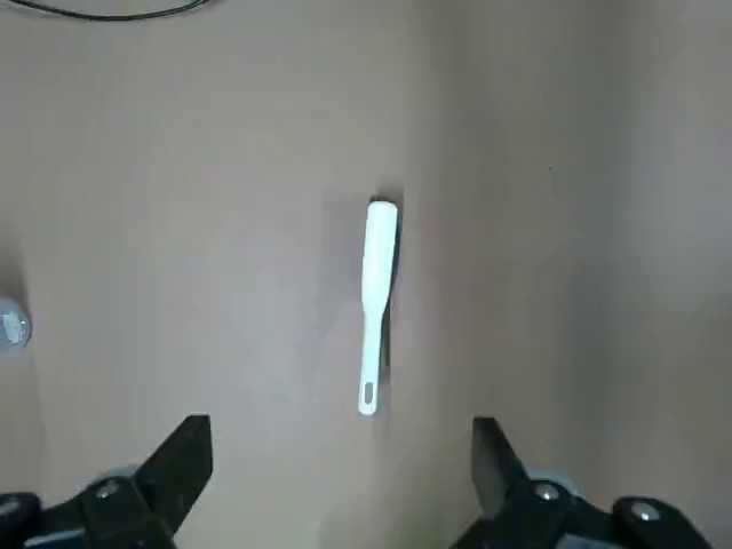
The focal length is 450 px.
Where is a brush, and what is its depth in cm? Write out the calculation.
Position in the image: (378, 296)
Endpoints: (365, 414), (383, 200)
Span in pixels = √((383 − 365)² + (414 − 200)²) = 215 px
True span ≈ 27.5 cm
Depth = focal length × true span ÷ span in pixels = 450 × 27.5 ÷ 215 = 57.6 cm
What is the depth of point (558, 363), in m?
0.651
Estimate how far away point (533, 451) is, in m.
0.671
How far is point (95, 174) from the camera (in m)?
0.605
